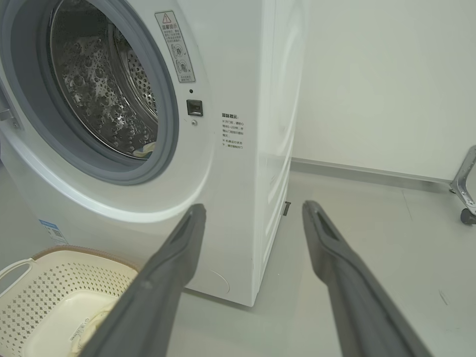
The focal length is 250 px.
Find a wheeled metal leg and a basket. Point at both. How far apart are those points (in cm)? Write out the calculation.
Wheeled metal leg: pixel (472, 213), depth ~ 80.4 cm
Basket: pixel (25, 324), depth ~ 49.9 cm
Difference across the image ~ 123.7 cm
Depth difference = 80.4 - 49.9 = 30.5 cm
Distance = sqrt(difference across the image**2 + depth difference**2) = sqrt(123.7**2 + 30.5**2) = 127.4 cm
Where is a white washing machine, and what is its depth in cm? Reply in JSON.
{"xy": [118, 150], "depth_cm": 52.8}
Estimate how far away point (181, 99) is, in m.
0.331
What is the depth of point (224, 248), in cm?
45.0
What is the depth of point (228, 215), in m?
0.400
